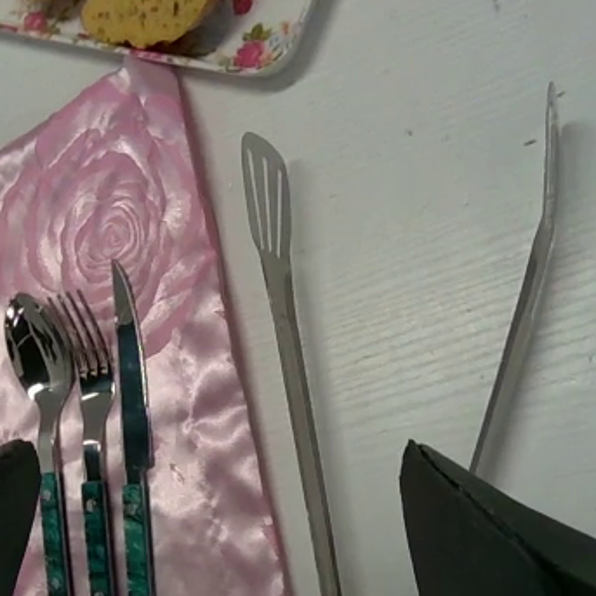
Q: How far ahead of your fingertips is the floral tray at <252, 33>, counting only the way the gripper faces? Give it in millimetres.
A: 272
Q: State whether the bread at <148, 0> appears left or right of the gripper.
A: left
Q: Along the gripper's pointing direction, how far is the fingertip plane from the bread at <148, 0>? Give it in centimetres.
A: 29.0
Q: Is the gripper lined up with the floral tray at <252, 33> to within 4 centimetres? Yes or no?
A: Yes.
